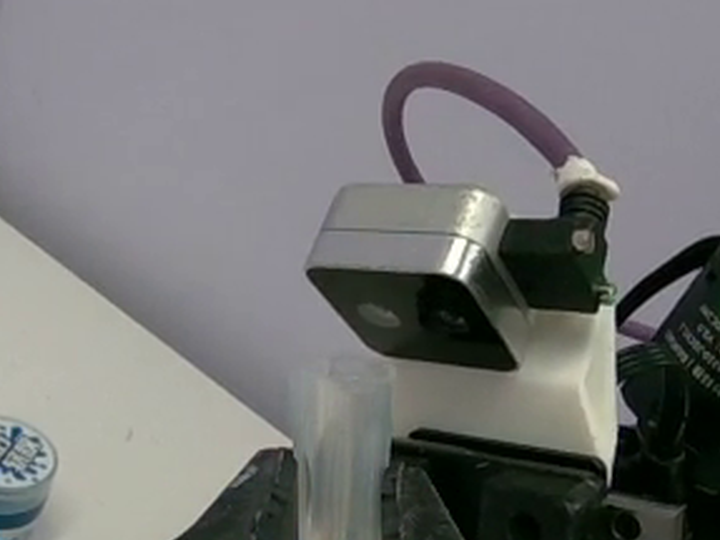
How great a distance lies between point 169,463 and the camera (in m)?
0.720

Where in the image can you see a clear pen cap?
(342, 470)

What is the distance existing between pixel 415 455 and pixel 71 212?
0.768 meters

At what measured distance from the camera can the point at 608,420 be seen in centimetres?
21.7

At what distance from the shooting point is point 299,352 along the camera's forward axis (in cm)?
85.2

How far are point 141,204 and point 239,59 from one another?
164 millimetres

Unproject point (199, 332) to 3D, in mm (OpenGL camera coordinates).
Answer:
(-144, -58, -893)

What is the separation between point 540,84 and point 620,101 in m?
0.059

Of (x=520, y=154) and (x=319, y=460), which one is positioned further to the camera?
(x=520, y=154)

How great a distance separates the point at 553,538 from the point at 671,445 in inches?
3.49

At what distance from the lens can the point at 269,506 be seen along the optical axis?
12.0 cm

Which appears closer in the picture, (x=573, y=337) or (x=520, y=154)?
(x=573, y=337)

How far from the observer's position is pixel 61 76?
2.966 ft

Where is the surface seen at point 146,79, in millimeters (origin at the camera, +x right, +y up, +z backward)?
(-181, 161, -865)

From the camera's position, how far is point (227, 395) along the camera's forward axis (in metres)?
0.832

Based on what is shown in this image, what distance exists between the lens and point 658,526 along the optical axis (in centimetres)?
19.9

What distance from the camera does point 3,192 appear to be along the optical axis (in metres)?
0.962

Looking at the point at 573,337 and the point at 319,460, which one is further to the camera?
the point at 573,337
